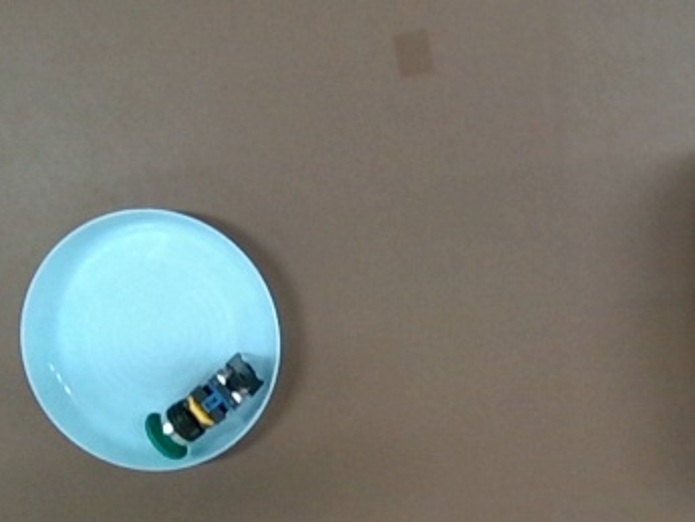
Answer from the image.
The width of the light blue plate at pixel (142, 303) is 18.4 cm.
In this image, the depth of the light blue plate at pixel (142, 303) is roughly 55.8 cm.
